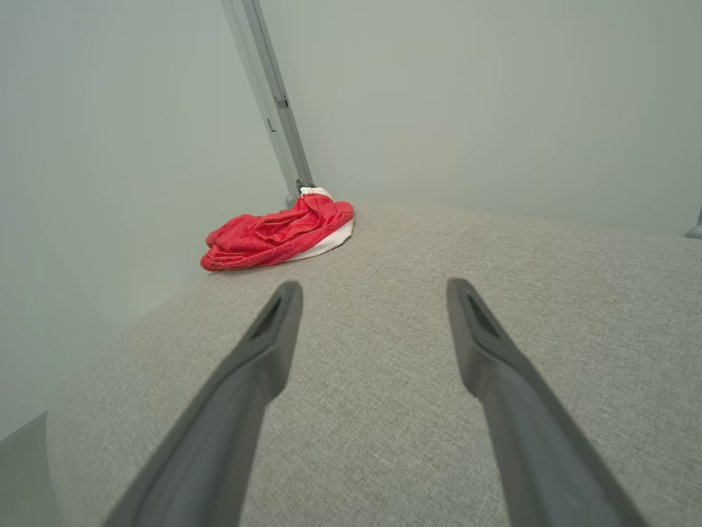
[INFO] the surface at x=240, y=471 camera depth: 6.6 cm.
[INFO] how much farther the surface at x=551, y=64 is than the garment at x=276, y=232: 8.2 cm.
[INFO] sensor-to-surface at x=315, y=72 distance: 92.7 cm.
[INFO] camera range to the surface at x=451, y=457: 19.9 cm.
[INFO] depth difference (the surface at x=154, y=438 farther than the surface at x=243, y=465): 21.5 cm.
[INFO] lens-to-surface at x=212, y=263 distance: 49.3 cm.
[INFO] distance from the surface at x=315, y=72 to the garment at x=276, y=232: 63.9 cm.
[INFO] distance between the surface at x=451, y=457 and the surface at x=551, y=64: 61.8 cm.
